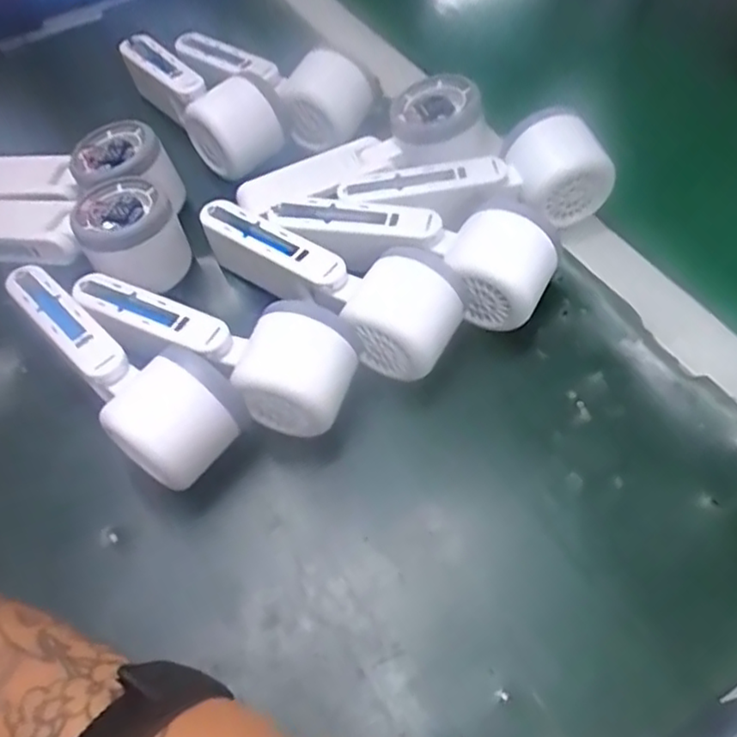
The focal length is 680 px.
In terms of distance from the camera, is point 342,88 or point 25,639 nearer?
point 25,639

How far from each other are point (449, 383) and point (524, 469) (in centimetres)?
6.4

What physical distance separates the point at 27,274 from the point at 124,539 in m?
0.166

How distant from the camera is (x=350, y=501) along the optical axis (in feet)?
1.142

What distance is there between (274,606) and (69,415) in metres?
0.166

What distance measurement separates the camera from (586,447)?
36.3 centimetres

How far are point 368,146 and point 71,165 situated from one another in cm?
18.9

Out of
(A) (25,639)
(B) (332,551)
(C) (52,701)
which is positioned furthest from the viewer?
(B) (332,551)

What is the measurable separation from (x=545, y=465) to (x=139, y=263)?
0.867 ft

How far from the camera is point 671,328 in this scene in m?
0.384

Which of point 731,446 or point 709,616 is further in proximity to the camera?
point 731,446

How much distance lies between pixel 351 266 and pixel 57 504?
20.6 centimetres

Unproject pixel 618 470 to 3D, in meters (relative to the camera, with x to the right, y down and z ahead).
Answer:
(0.132, 0.053, 0.355)

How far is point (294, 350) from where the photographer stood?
14.01 inches

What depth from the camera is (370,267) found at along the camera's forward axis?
380 millimetres

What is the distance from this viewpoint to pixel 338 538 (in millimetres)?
340

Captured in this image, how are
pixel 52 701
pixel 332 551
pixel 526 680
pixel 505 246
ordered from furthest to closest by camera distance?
1. pixel 505 246
2. pixel 332 551
3. pixel 526 680
4. pixel 52 701

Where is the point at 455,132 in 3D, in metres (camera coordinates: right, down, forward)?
(0.053, -0.145, 0.414)

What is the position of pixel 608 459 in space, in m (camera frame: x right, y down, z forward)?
(0.127, 0.049, 0.358)

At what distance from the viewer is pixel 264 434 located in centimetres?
36.3

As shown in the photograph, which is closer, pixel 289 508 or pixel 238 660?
pixel 238 660

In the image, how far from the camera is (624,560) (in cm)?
33.3

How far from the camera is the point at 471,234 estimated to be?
0.386m
